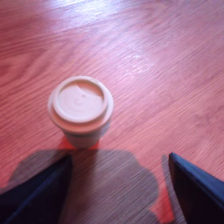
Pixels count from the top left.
Question: From the camera, how far is the tabletop seen at [184, 70], in cm? Round it. Digits only.
Answer: 20

Question: Depth estimate for pixel [23, 106], please. Answer in cm. Round it. Digits only.
Answer: 16

Question: When you look at this photo, can you tell me which of the two, pixel [37, 24] or pixel [223, 16], is positioned farther away from the camera that took it?
Answer: pixel [223, 16]

Question: From this vantage point, how far off is pixel [71, 24], in cm? Round it. Digits only.
Answer: 22

Question: Pixel [126, 121] from the tabletop seen at [184, 70], distance, in cm? Round it. Digits only.
Answer: 8

Question: Check whether the distance from the camera to pixel [104, 68] exceeds 40 centimeters. (yes/no)
Answer: No

